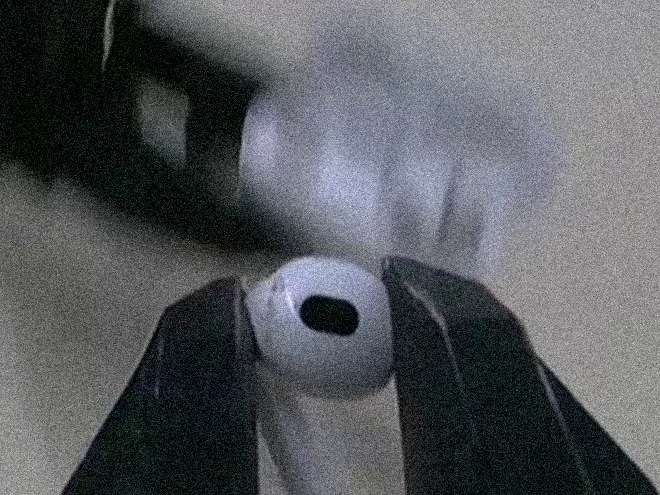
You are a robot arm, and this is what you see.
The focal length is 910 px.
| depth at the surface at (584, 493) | 2.6 inches |
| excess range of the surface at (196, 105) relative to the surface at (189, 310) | 4.7 inches |
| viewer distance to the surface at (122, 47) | 8.1 inches |
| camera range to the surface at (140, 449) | 2.7 inches |
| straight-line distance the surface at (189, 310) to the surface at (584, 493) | 1.5 inches |
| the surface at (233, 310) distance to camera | 3.4 inches |
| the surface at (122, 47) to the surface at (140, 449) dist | 6.1 inches |
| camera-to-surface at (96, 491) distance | 2.6 inches |
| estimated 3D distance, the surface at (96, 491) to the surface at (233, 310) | 1.0 inches |
